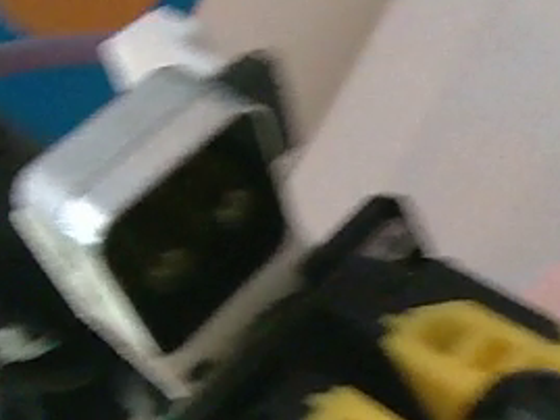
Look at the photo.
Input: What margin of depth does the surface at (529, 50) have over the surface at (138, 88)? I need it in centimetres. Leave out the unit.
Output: 34.4
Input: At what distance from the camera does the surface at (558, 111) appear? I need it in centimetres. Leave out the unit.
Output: 45.0
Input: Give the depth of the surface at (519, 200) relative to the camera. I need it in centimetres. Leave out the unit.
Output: 44.5
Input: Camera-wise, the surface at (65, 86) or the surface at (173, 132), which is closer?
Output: surface at (173, 132)
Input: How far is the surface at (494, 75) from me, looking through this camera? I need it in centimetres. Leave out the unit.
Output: 52.8
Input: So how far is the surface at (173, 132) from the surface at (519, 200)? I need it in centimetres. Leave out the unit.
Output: 33.1
